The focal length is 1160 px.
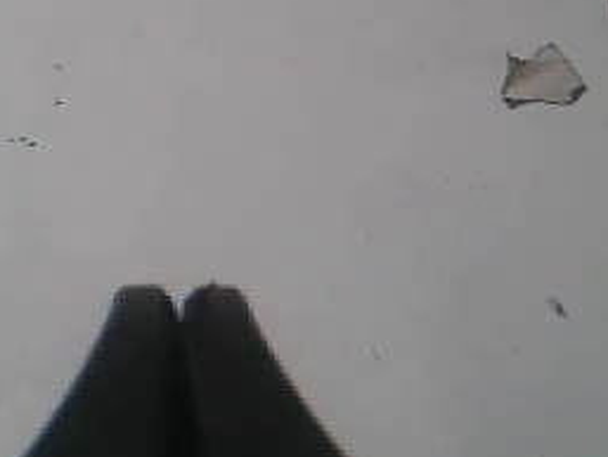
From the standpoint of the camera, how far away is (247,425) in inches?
3.58

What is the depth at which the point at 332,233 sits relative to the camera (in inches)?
11.65

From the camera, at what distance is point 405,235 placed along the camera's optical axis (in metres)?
0.29

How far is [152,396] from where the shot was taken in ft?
0.31

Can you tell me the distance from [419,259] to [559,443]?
5.3 cm

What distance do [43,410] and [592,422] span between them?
0.12m

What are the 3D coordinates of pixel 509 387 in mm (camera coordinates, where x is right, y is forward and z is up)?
(44, 268, -33)

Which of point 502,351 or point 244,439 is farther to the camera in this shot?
point 502,351

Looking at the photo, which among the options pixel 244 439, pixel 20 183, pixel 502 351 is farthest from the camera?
pixel 20 183

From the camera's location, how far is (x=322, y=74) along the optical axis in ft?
1.08

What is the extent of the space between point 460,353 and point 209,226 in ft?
0.23

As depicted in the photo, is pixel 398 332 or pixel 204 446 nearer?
pixel 204 446

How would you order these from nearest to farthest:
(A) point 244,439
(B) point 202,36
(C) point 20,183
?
(A) point 244,439, (C) point 20,183, (B) point 202,36

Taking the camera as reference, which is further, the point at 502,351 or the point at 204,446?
the point at 502,351

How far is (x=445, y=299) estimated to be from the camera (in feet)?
0.93

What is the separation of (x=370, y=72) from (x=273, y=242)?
0.206 feet

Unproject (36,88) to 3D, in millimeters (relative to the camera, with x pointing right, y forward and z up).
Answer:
(-79, 338, 41)

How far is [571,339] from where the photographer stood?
273 millimetres

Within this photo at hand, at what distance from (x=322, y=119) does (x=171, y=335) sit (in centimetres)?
21.8

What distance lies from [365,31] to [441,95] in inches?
1.30

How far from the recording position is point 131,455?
3.39 inches

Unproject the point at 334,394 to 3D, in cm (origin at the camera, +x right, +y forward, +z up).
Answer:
(0.6, 27.0, -3.6)

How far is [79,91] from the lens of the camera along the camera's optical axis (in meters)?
0.34
